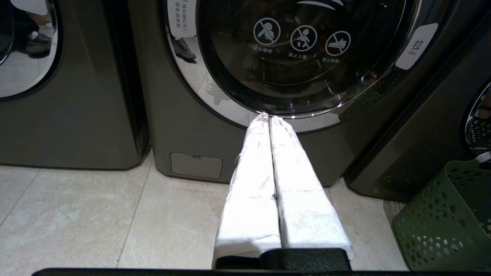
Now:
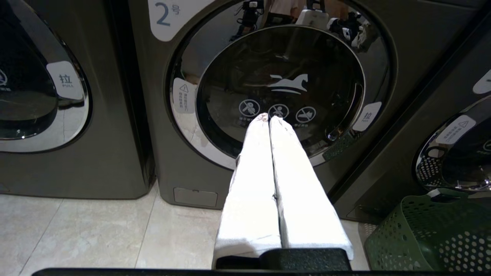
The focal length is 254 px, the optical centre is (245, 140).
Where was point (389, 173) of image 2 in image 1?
[430, 132]
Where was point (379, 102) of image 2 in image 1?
[434, 24]
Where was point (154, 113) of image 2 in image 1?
[143, 40]
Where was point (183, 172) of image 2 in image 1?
[182, 130]
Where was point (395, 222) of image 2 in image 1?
[437, 192]
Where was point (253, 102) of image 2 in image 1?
[272, 23]
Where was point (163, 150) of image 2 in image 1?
[157, 98]
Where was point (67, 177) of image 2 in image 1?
[42, 137]
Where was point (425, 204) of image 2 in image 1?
[471, 172]
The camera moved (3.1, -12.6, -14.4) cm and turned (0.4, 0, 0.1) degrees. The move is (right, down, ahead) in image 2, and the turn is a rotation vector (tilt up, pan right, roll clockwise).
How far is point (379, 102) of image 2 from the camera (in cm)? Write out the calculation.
Match in image 1: (434, 24)
Lens distortion: small
With the camera's turn undone = (434, 24) rotated by (-0.4, 0, -0.1) degrees = (433, 26)
Disparity in y = 26 - 102 = -76 px
Pixels from centre = 26 - 140 = -114 px
Depth = (focal length * move down - pixels from centre * move ahead) / disparity = (254 * (-12.6) - (-114) * (-14.4)) / (-76) = (-3200.4 - 1641.6) / (-76) = -4842 / (-76) = 63.7 cm
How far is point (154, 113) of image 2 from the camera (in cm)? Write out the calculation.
Match in image 1: (143, 40)
Lens distortion: small
With the camera's turn undone = (143, 40) rotated by (-0.4, 0, -0.1) degrees = (143, 42)
Disparity in y = 42 - 113 = -71 px
Pixels from centre = 42 - 140 = -98 px
Depth = (focal length * move down - pixels from centre * move ahead) / disparity = (254 * (-12.6) - (-98) * (-14.4)) / (-71) = (-3200.4 - 1411.2) / (-71) = -4611.6 / (-71) = 65.0 cm
